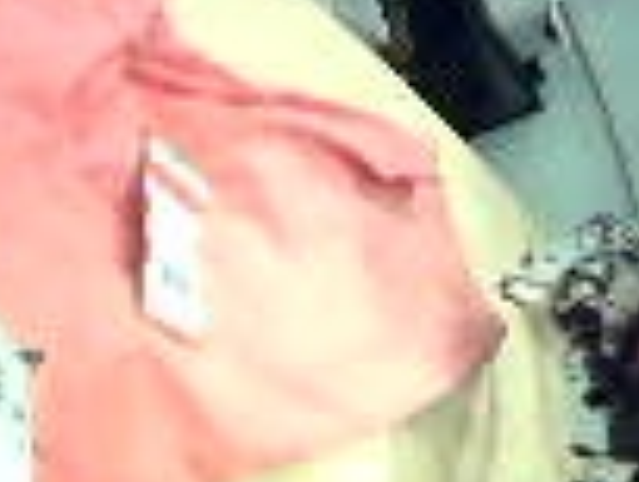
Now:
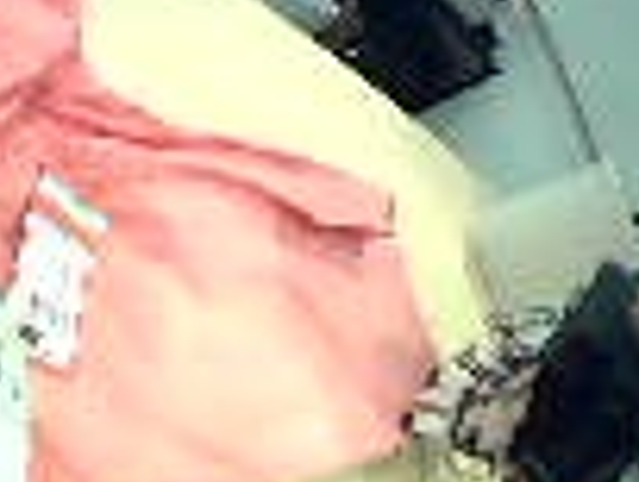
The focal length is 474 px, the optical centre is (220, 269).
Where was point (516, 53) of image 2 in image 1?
[562, 90]
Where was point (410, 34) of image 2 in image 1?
[459, 67]
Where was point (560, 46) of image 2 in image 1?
[606, 89]
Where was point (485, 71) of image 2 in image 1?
[531, 105]
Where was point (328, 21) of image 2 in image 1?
[383, 44]
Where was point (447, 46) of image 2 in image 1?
[497, 82]
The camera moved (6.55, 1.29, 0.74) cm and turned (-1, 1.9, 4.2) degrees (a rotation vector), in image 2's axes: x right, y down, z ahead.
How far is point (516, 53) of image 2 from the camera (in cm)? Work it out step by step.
In image 1: (562, 90)
Lens distortion: too large to triangulate
Estimated depth: about 120.1 cm
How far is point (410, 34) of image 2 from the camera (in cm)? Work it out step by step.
In image 1: (459, 67)
Lens distortion: too large to triangulate
Estimated depth: about 114.1 cm
